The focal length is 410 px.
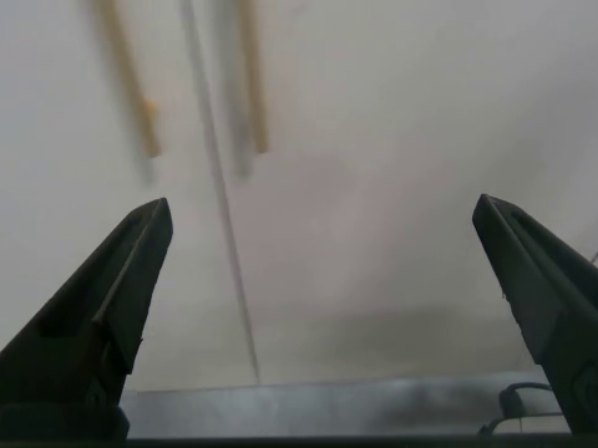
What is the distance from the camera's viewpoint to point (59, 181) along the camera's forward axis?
30.1cm

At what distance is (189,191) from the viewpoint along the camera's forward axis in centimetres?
31.8

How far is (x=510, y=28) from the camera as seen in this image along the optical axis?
25.1 centimetres

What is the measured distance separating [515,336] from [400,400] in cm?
27.1

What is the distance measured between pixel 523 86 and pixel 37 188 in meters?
0.36

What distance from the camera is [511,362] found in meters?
0.60

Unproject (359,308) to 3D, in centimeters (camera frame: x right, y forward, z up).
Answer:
(6.7, 45.5, -9.5)

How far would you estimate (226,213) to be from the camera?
0.34 m

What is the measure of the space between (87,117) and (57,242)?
13.4 centimetres

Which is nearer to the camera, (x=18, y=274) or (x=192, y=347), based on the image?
(x=18, y=274)

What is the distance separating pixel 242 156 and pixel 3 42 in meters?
0.16

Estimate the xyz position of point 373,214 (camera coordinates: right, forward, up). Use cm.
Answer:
(6.4, 35.4, 0.8)

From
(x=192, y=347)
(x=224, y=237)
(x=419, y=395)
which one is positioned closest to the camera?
(x=224, y=237)

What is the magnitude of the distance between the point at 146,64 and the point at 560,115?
292mm

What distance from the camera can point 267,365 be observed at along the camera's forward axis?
1.764 feet

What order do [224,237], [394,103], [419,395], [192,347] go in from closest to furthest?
1. [394,103]
2. [224,237]
3. [192,347]
4. [419,395]

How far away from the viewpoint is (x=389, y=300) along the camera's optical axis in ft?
1.48

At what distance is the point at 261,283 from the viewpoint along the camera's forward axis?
0.41 m

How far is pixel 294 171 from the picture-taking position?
0.31 meters

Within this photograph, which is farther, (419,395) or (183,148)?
(419,395)

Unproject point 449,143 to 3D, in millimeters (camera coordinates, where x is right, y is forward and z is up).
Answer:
(114, 309, 61)

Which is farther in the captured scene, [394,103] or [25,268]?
[25,268]

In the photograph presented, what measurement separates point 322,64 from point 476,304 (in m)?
0.35
